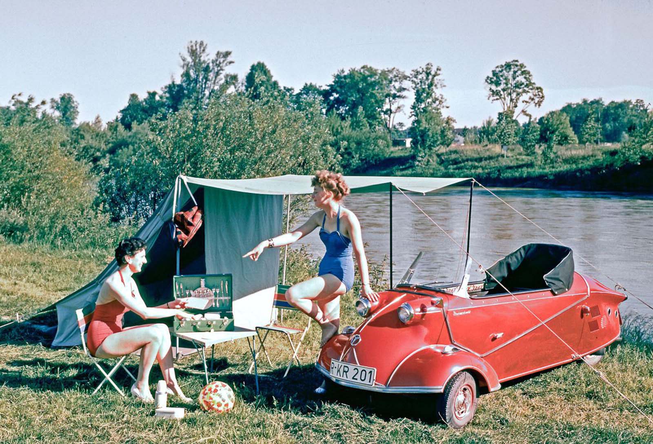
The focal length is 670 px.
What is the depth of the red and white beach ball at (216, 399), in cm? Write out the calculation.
Endpoints: (198, 397), (235, 396)
Real size ~ 25.6 cm
Size in the image = sqrt((235 - 198)**2 + (397 - 396)**2) = 37 px
Distance = focal length * real size / size in the image = 670 * 25.6 / 37 = 463.6 cm
